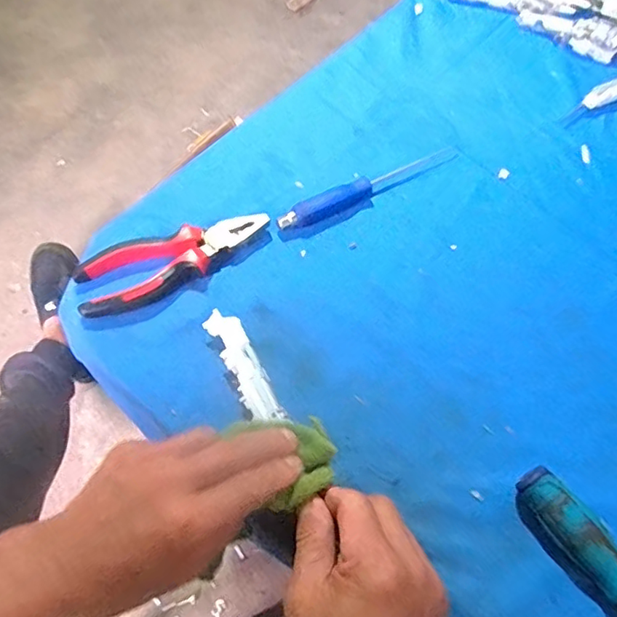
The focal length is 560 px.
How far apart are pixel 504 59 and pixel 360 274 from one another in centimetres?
32.0

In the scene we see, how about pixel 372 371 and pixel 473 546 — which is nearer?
pixel 473 546

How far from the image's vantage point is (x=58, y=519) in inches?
12.43

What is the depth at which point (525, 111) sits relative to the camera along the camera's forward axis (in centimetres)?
57.4

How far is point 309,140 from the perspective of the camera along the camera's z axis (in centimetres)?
53.6

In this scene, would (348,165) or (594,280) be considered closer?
(594,280)

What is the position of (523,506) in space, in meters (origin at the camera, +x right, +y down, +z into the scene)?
(0.145, 0.133, 0.379)

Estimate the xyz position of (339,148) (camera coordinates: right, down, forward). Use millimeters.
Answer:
(29, -152, 534)

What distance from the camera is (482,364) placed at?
43.5cm

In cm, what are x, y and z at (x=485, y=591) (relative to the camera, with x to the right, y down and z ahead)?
(11.4, 18.1, 36.1)

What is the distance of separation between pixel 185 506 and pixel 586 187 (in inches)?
17.85

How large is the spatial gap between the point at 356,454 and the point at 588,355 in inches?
8.18

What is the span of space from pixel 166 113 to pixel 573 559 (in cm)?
134.3

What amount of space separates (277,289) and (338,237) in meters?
0.074

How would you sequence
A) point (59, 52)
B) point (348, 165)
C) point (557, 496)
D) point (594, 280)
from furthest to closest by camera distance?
point (59, 52)
point (348, 165)
point (594, 280)
point (557, 496)

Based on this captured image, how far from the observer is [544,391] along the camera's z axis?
0.433 meters

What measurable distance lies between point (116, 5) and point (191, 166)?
1.235 metres

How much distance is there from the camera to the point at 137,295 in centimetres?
43.4

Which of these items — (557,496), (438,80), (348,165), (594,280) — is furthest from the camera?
(438,80)

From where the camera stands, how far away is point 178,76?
142.3 centimetres

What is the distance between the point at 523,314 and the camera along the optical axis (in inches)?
18.07

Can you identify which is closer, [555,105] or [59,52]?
[555,105]

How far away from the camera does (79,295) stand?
440 millimetres
